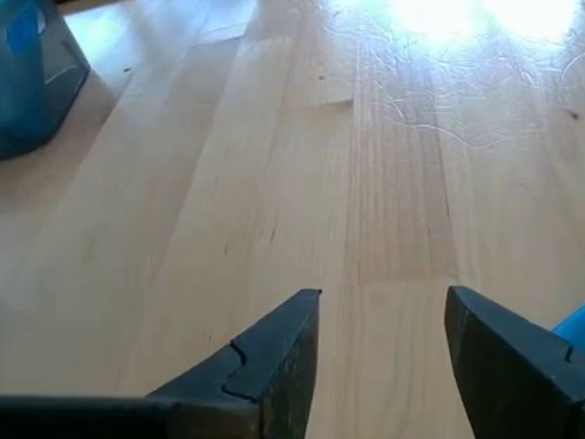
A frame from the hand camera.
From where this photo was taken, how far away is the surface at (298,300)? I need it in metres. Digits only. 0.098
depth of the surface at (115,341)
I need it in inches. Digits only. 8.4
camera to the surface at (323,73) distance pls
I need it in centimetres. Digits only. 30.9
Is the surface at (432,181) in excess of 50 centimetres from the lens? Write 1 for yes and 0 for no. 0
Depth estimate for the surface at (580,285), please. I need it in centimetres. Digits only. 16.1
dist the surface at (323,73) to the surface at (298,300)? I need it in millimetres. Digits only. 242
